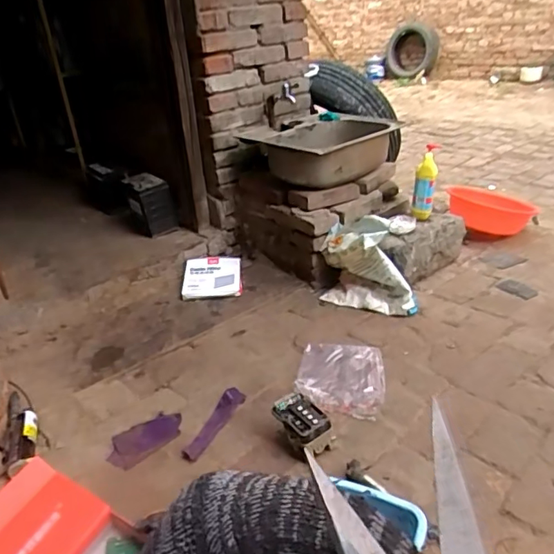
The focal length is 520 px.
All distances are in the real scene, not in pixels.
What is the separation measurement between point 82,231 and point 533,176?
2.027 m

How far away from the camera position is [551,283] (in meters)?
1.589

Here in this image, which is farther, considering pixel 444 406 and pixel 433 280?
pixel 433 280

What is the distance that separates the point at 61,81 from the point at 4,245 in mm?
787

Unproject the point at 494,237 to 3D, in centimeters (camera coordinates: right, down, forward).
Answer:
(79.7, -14.6, 190.5)

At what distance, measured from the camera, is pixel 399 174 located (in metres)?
2.621

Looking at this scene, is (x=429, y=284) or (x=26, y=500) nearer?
(x=26, y=500)

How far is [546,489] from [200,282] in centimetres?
118.0

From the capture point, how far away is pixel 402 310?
1507 millimetres

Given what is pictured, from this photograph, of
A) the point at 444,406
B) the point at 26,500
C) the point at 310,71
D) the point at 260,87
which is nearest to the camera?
the point at 26,500

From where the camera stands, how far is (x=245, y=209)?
183.9 centimetres

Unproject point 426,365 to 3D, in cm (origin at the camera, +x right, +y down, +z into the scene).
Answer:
(38.2, 22.6, 132.2)

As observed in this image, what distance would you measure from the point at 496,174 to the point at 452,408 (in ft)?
5.389

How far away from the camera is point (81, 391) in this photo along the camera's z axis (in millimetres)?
1369

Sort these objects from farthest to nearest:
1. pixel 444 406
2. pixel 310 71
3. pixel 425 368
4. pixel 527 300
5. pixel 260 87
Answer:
pixel 310 71, pixel 260 87, pixel 527 300, pixel 425 368, pixel 444 406

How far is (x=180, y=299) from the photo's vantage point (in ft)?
5.621

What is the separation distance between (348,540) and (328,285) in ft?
5.171

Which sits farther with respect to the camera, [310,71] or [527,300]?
[310,71]

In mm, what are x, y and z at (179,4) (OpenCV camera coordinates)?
(-290, -808, 1532)

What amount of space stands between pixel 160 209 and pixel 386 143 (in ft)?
2.782

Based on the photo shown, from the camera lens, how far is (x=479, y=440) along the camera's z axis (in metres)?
1.076

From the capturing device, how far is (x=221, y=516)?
155 mm

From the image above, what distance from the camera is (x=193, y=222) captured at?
1947mm
